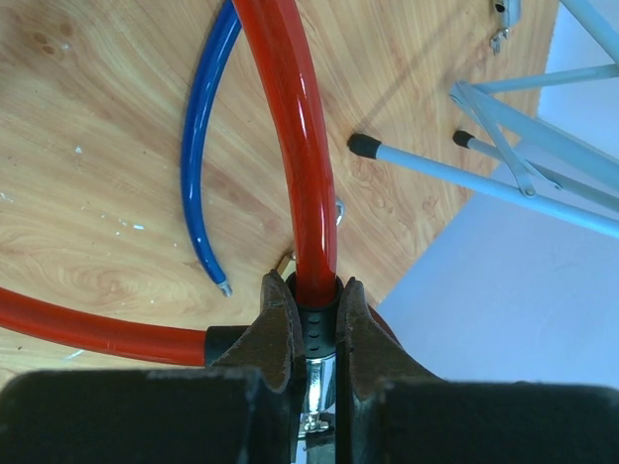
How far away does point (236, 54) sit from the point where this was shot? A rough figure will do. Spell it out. two hundred fifty-one millimetres
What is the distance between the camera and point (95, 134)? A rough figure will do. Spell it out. two hundred twenty-two millimetres
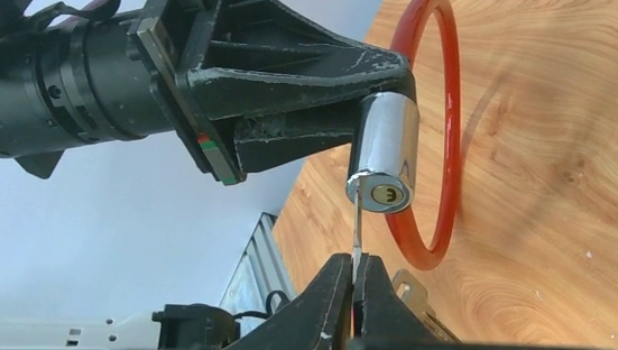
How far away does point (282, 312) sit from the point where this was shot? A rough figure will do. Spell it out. ninety-seven millimetres
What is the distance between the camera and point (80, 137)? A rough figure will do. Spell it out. two hundred thirty-nine millimetres
